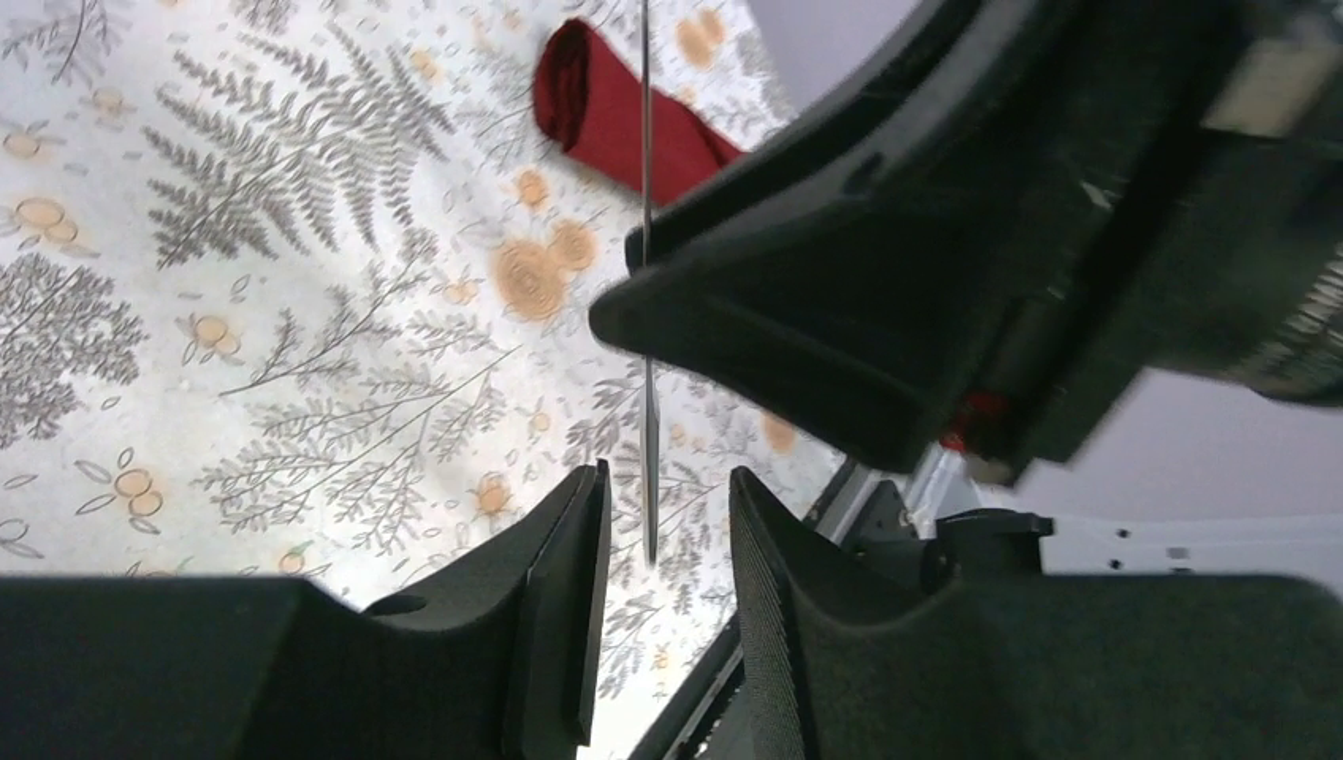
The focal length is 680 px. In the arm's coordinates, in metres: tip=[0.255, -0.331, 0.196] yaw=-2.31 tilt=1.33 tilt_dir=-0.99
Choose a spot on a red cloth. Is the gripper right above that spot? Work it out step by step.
Red cloth: pixel (585, 87)
Going straight down, the gripper lands at: (345, 544)
Offset right in the picture ≈ 0.084 m
Offset up in the picture ≈ 0.269 m
Picture right, in the arm's axes = (cos(yaw), sin(yaw)) = (cos(-2.31), sin(-2.31)) = (-0.674, -0.739)
Picture up, in the arm's axes = (-sin(yaw), cos(yaw)) = (0.739, -0.674)
Move = offset right * picture right + offset up * picture up = 0.084 * (-0.674, -0.739) + 0.269 * (0.739, -0.674) = (0.142, -0.243) m
Target = tip + move = (0.255, -0.331) + (0.142, -0.243) = (0.397, -0.574) m
Distance to move = sqrt(0.142^2 + (-0.243)^2) = 0.281 m
Lined up (within 0.02 m)? 0.281 >= 0.02, so no
